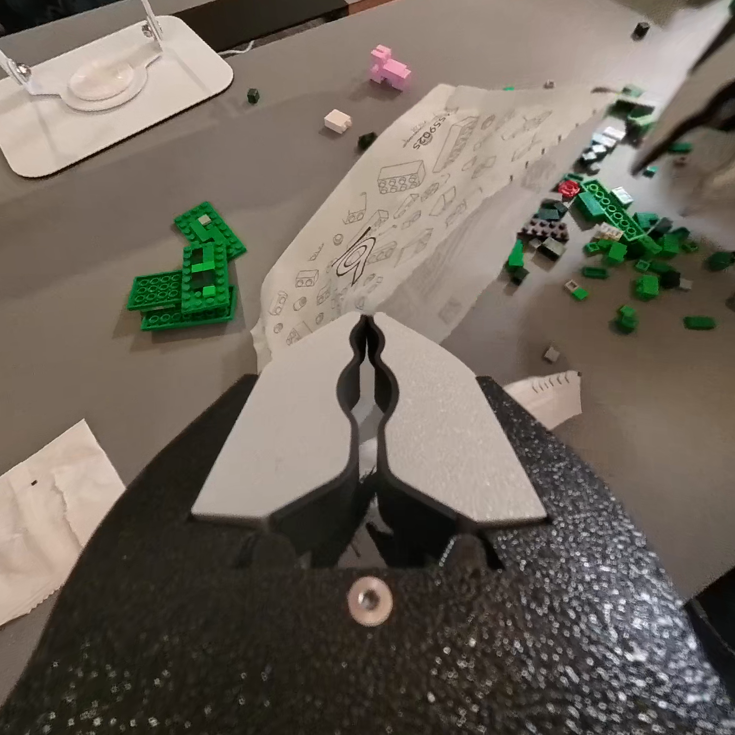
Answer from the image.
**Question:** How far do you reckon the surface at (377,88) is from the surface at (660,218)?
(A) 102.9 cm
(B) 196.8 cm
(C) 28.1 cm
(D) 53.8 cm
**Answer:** C

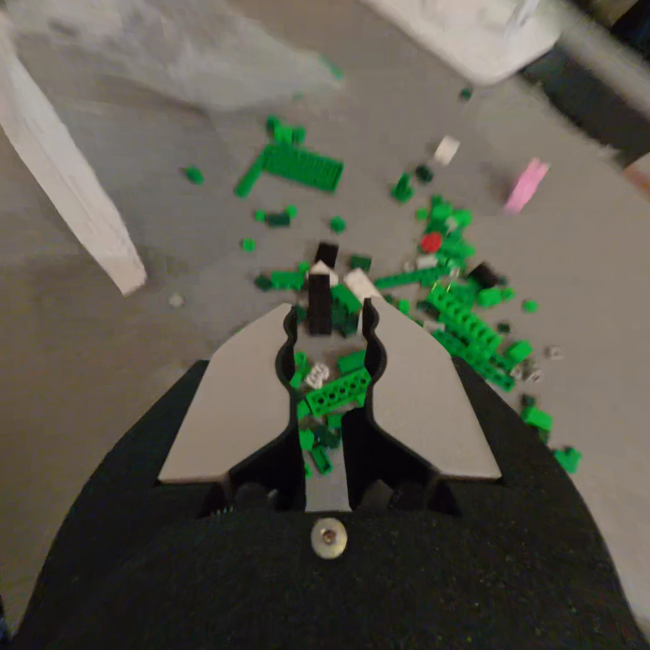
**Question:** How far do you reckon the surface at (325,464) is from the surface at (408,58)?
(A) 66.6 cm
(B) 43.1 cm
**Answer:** B

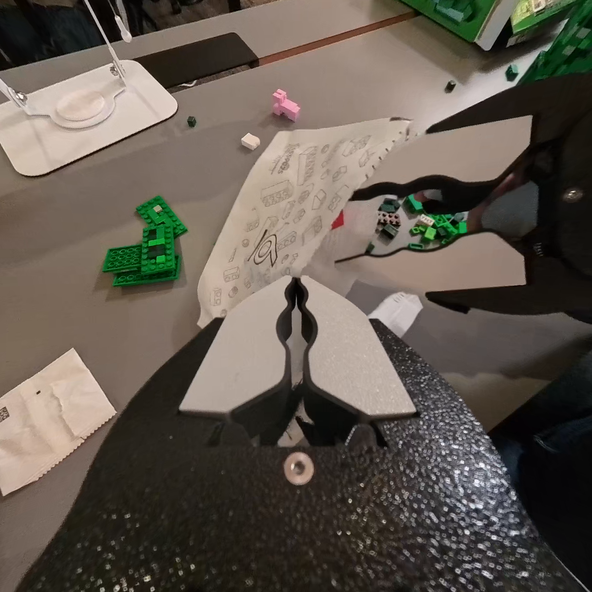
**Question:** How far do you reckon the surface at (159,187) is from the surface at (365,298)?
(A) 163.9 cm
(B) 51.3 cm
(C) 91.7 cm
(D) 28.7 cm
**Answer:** D

